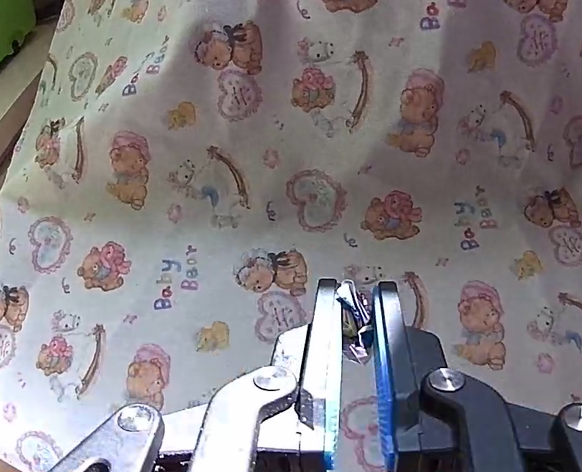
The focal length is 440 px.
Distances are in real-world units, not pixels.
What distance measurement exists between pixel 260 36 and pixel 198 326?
5.97 inches

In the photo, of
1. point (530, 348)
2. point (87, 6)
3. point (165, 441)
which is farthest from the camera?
point (87, 6)

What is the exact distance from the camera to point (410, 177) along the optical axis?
238mm

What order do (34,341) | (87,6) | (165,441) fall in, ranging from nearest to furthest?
1. (165,441)
2. (34,341)
3. (87,6)

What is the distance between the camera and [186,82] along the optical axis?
0.220m

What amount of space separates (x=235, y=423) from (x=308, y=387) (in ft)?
0.057

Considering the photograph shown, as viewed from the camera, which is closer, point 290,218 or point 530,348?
point 530,348

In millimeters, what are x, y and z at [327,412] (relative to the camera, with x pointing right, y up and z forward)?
(6, -34, 79)

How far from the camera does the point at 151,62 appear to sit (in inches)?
8.56

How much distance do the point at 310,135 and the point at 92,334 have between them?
0.163 metres

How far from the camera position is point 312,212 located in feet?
0.818

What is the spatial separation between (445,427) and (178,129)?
210 mm

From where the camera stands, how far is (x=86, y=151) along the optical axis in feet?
0.769

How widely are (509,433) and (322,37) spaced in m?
0.202

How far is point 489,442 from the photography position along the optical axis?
0.064m

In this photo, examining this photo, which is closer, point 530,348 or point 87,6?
point 530,348

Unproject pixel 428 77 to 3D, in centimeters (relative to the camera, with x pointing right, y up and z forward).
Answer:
(6.8, 7.9, 20.4)

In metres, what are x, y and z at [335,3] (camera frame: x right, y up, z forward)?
(0.020, 0.114, 0.195)

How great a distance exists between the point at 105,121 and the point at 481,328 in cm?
22.8

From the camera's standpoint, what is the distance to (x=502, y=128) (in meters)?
0.221

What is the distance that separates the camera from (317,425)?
0.251 ft

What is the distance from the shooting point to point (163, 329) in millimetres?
219

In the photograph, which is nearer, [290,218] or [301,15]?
[301,15]
